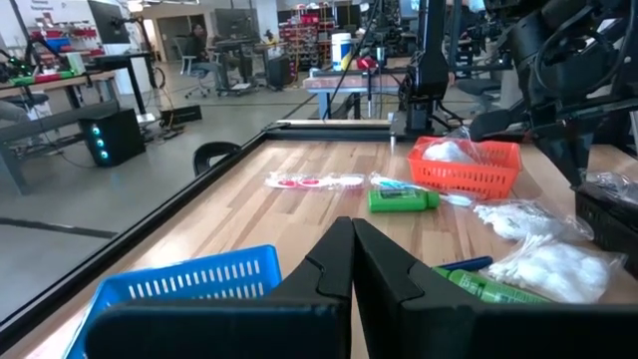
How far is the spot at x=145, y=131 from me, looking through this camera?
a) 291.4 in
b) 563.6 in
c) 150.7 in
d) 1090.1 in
c
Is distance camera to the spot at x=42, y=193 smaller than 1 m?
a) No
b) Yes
a
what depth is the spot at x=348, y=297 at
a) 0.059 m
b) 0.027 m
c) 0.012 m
a
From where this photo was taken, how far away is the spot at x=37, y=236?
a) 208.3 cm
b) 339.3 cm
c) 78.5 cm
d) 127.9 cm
a
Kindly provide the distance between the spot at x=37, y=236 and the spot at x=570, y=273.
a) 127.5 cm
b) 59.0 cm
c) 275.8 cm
c
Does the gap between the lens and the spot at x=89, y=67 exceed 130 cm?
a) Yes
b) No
a
